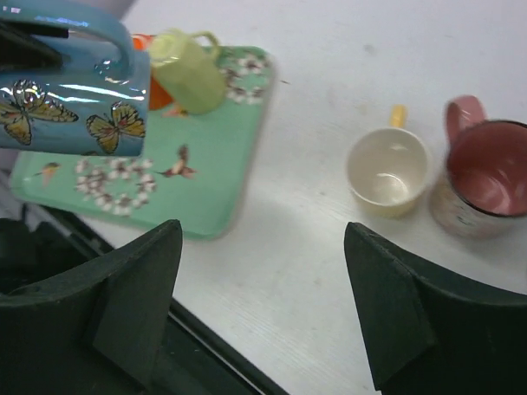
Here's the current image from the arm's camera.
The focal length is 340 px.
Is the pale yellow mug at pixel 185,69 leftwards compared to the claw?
Yes
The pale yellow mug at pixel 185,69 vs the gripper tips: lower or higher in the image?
In the image, the pale yellow mug at pixel 185,69 appears higher than the gripper tips.
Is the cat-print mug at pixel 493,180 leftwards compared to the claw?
No
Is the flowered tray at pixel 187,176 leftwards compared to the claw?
Yes
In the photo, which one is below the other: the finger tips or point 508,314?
In the photo, point 508,314 is below the finger tips.
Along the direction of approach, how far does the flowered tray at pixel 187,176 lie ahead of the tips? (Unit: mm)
255 mm along the approach axis.
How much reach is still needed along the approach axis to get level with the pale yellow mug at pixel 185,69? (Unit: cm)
32.5 cm ahead.
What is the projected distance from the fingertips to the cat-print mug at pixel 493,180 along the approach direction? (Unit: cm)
Close to 16.3 cm.
